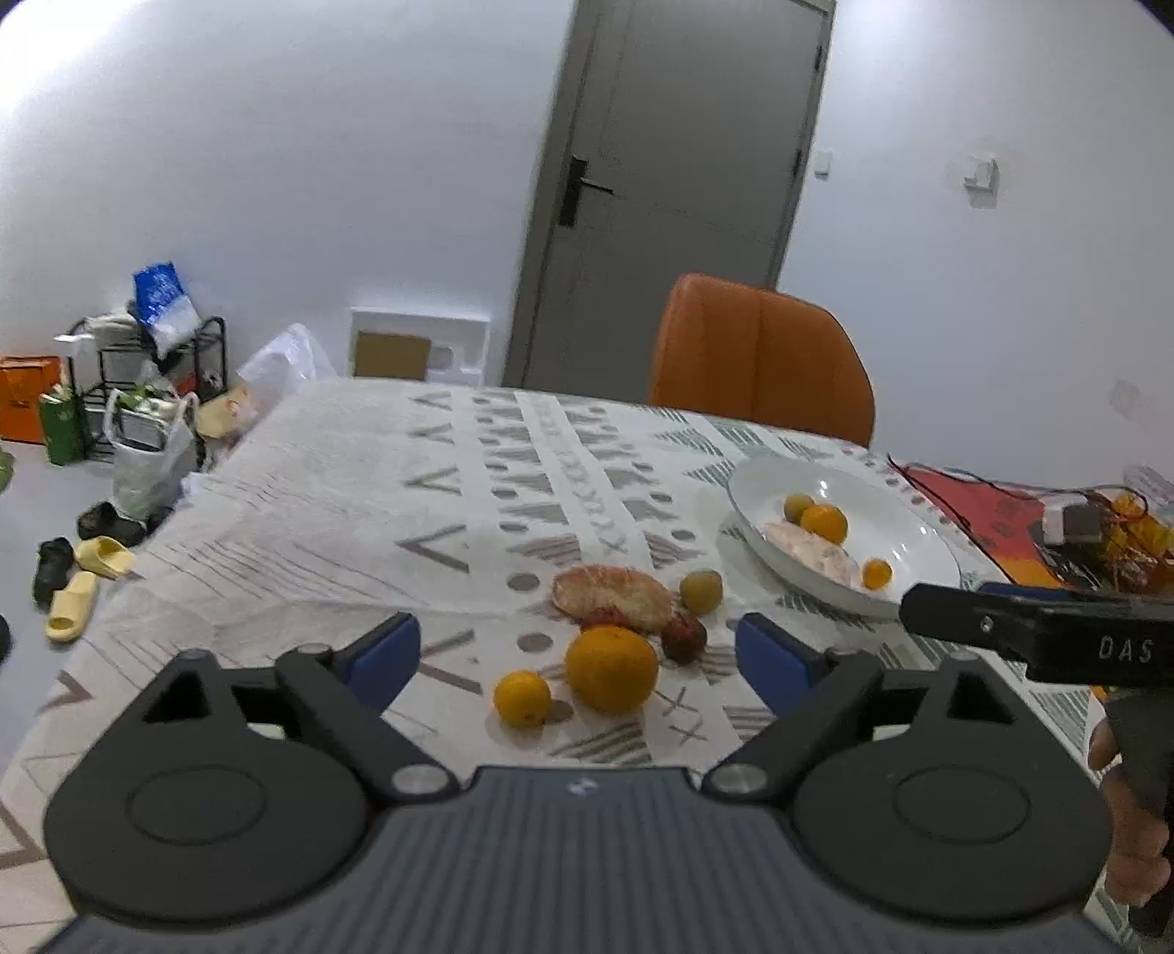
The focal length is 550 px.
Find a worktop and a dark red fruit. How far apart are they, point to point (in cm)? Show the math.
Worktop: at (352, 505), depth ≈ 33.9 cm
Dark red fruit: at (684, 637), depth ≈ 27.6 cm
Offset in the image plane ≈ 21.5 cm
Depth offset = 33.9 - 27.6 = 6.3 cm
Total distance = √(offset in the image plane² + depth offset²) = √(21.5² + 6.3²) = 22.4 cm
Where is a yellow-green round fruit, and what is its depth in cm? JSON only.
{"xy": [700, 591], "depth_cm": 31.5}
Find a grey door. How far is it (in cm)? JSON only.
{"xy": [676, 183], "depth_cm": 156.5}
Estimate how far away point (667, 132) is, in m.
1.474
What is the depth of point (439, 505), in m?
0.361
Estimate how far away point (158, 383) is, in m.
1.365
